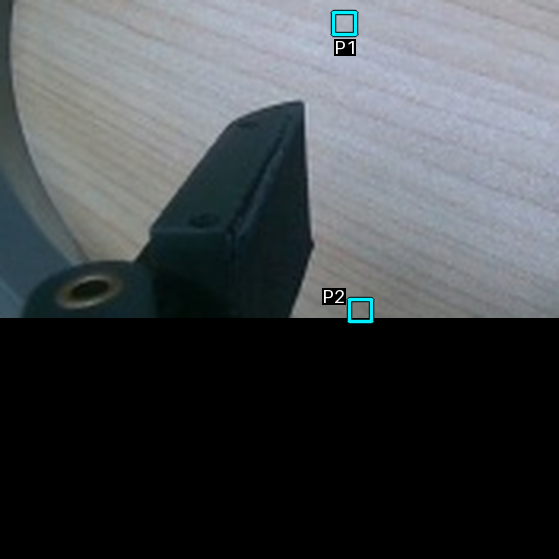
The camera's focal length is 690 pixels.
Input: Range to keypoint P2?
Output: 125 mm
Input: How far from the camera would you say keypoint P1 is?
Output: 154 mm
